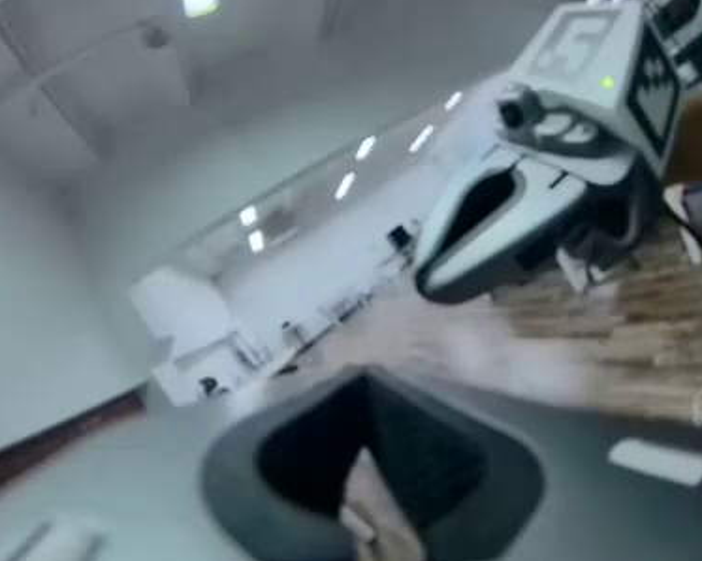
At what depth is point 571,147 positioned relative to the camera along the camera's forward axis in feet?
0.34

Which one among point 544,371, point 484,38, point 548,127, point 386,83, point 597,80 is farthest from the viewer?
point 484,38

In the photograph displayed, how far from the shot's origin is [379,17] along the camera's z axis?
2.57 meters

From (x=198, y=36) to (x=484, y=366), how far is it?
11.733 feet

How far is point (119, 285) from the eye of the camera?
5.953 ft

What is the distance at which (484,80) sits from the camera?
2940 mm

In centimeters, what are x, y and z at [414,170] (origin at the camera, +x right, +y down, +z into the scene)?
(161.1, -273.0, 655.1)

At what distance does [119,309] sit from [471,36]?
5191mm

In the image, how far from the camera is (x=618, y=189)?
9.1cm

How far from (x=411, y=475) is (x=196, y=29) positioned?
2778 mm

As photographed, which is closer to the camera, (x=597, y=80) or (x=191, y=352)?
(x=597, y=80)

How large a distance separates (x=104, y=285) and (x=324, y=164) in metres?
2.13

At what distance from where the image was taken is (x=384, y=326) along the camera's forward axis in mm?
4993

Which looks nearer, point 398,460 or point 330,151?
point 398,460

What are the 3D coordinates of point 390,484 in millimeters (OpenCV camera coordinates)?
(14, 78, 99)

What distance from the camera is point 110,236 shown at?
188.8 centimetres

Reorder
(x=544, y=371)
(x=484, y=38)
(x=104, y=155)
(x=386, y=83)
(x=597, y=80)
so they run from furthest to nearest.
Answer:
(x=484, y=38), (x=386, y=83), (x=104, y=155), (x=544, y=371), (x=597, y=80)

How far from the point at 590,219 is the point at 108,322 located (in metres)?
2.51

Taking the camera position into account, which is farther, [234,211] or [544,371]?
[234,211]

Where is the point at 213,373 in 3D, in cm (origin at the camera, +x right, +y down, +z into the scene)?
(-182.0, 129.1, 362.1)

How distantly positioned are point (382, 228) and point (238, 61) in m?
5.38

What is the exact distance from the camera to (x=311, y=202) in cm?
654.4

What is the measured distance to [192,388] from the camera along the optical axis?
2.30 m
